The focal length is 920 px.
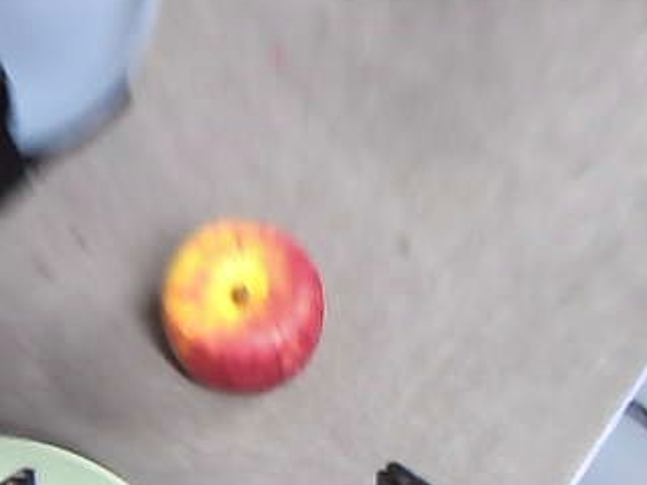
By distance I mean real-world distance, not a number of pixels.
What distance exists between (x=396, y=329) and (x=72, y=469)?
17.3cm

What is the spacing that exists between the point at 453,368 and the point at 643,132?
0.193 m

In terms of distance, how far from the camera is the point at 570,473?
434mm

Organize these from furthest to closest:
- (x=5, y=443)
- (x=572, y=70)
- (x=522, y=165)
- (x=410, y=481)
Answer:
(x=572, y=70)
(x=522, y=165)
(x=5, y=443)
(x=410, y=481)

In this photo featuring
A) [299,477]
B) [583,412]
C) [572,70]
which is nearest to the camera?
[299,477]

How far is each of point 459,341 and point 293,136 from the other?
0.142 metres

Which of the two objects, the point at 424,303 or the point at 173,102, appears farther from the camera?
the point at 173,102

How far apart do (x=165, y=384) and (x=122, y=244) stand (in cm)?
7.8

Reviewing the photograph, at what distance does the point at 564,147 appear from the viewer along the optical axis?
533mm

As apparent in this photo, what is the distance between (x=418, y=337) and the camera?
45.6 cm

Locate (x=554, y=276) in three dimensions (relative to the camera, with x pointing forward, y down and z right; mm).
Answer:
(488, 18, 116)

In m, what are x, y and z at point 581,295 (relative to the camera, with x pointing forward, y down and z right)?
(0.485, 0.027, 0.129)

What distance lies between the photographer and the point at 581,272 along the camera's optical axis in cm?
49.2

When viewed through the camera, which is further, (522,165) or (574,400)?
(522,165)

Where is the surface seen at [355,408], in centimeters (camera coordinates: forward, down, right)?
(43.0, 7.8, 1.5)

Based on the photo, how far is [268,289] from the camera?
381 mm

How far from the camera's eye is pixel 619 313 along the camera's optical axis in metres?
0.483

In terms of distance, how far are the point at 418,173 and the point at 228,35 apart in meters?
0.136

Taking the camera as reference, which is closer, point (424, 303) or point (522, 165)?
point (424, 303)

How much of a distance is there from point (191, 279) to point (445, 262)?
0.154 meters

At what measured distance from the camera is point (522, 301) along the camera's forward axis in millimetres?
477

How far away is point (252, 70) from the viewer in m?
0.525

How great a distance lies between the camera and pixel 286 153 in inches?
19.67
